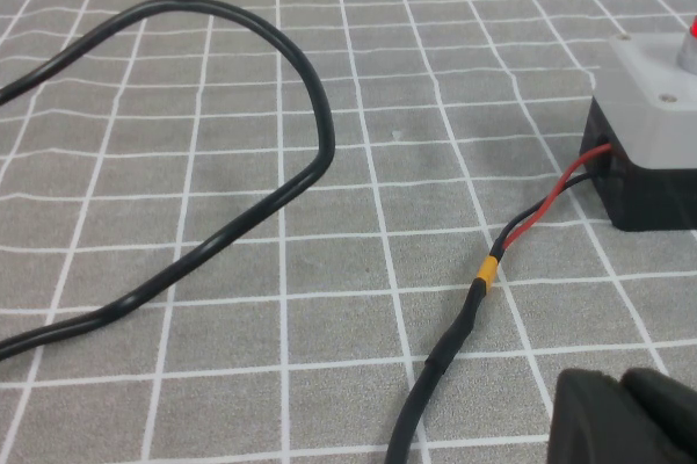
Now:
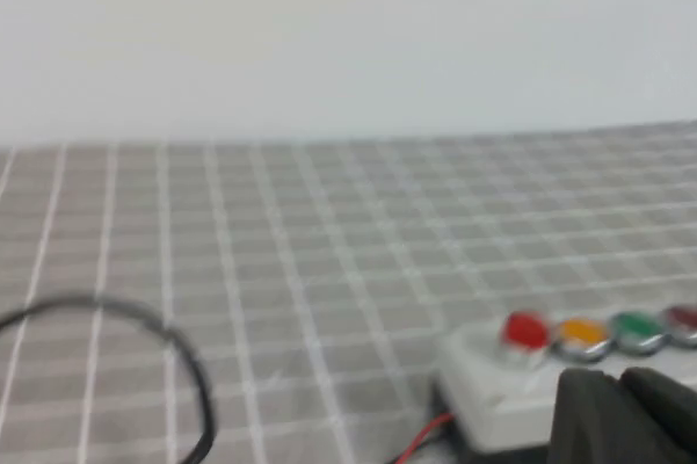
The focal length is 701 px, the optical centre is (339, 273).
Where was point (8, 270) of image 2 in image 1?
hidden
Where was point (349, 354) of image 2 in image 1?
[484, 117]
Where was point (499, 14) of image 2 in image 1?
out of view
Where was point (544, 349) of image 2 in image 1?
out of view
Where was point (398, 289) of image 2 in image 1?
[545, 57]
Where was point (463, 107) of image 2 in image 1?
out of view
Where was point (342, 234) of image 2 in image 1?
[478, 4]
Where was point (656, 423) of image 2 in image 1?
on the gripper
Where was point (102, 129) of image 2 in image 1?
out of view
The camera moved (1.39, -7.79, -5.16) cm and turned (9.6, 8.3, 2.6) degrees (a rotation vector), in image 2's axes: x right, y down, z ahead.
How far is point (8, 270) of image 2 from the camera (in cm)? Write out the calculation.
In image 1: hidden, so can't triangulate
Depth ≈ 55.0 cm
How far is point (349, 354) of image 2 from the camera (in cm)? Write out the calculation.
In image 1: (484, 117)
Lens distortion: small
Without the rotation = (484, 117) rotated by (-9.6, -8.3, -2.6) degrees = (374, 235)
Parallax in y = 235 − 354 = -119 px
Pixels from centre = 235 − 273 = -38 px
Depth = (focal length × move down − pixels from centre × move ahead) ÷ parallax = (701 × (-7.79) − (-38) × (-5.16)) ÷ (-119) = (-5460.79 − 196.08) ÷ (-119) = -5656.87 ÷ (-119) = 47.5 cm
